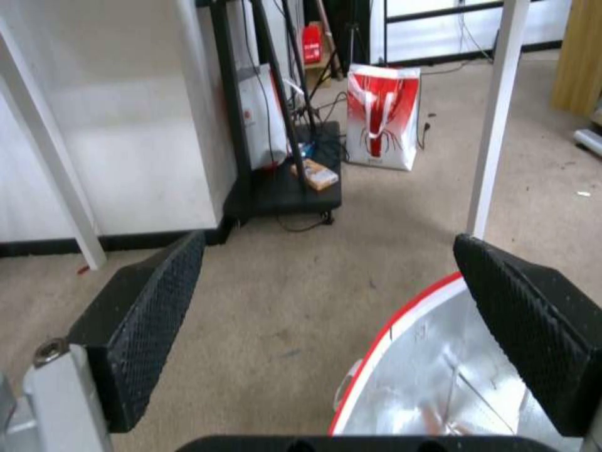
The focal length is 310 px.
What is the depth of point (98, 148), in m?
0.917
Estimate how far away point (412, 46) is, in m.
2.540
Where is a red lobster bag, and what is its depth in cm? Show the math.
Location: (381, 93)
Edge pixels: (348, 116), (417, 119)
Apparent size = √((417 − 348)² + (119 − 116)²) = 69 px
Real size ≈ 27.1 cm
Distance = focal length × real size ÷ apparent size = 310 × 27.1 ÷ 69 = 121.8 cm
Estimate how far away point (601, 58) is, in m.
1.364
